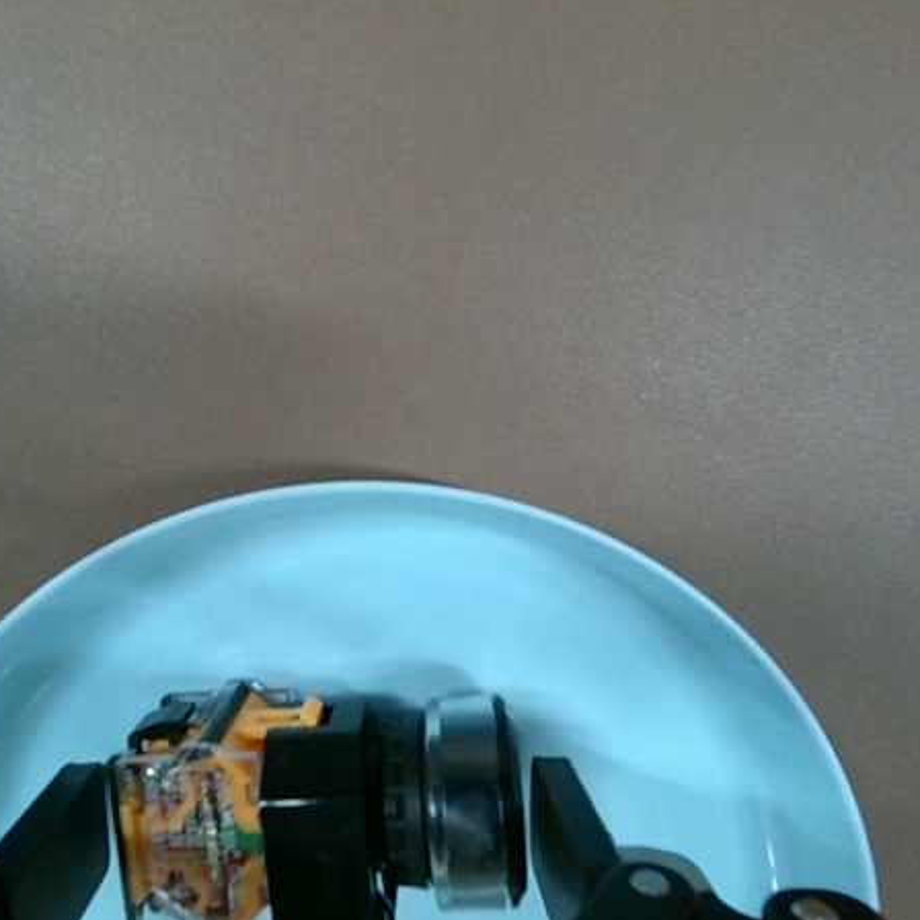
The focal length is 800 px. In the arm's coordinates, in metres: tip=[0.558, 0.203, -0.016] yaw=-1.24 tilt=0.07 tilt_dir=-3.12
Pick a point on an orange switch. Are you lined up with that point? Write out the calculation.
Orange switch: pixel (304, 832)
Going straight down, the gripper lands at: (322, 782)
Offset right in the image ≈ 0.001 m
Offset up in the image ≈ 0.011 m, ignoring height (the point only appears below the landing spot because of the viewpoint)
Image right, in the arm's axes = (cos(yaw), sin(yaw)) = (cos(-1.24), sin(-1.24)) = (0.325, -0.946)
Image up, in the arm's axes = (-sin(yaw), cos(yaw)) = (0.946, 0.325)
Move = offset right * image right + offset up * image up = 0.001 * (0.325, -0.946) + 0.011 * (0.946, 0.325) = (0.011, 0.003) m
New position = tip + move = (0.558, 0.203) + (0.011, 0.003) = (0.569, 0.206) m
Length of the move = sqrt(0.011^2 + 0.003^2) = 0.011 m
Lined up (within 0.02 m)? 0.011 < 0.02, so yes
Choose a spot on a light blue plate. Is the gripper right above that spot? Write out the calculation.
Light blue plate: pixel (387, 576)
Going straight down, the gripper lands at: (322, 782)
Offset right in the image ≈ 0.014 m
Offset up in the image ≈ 0.045 m
Image right, in the arm's axes = (cos(yaw), sin(yaw)) = (cos(-1.24), sin(-1.24)) = (0.325, -0.946)
Image up, in the arm's axes = (-sin(yaw), cos(yaw)) = (0.946, 0.325)
Move = offset right * image right + offset up * image up = 0.014 * (0.325, -0.946) + 0.045 * (0.946, 0.325) = (0.047, 0.001) m
New position = tip + move = (0.558, 0.203) + (0.047, 0.001) = (0.605, 0.204) m
Length of the move = sqrt(0.047^2 + 0.001^2) = 0.047 m
Lined up (within 0.02 m)? 0.047 >= 0.02, so no
